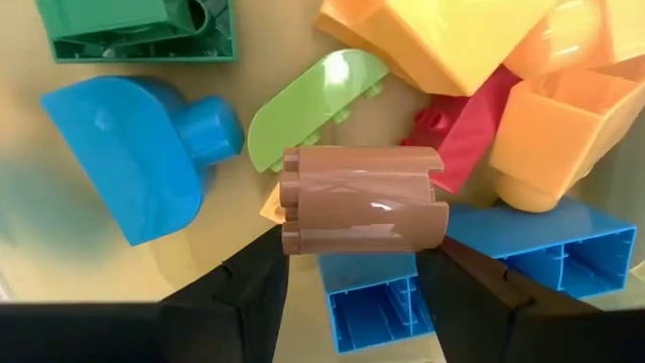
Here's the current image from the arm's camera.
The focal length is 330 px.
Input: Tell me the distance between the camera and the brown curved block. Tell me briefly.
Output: About 83 mm from the camera.
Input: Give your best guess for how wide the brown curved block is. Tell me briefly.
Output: Looks like 28 mm.
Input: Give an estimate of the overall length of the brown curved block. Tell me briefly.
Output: 40 mm or so.
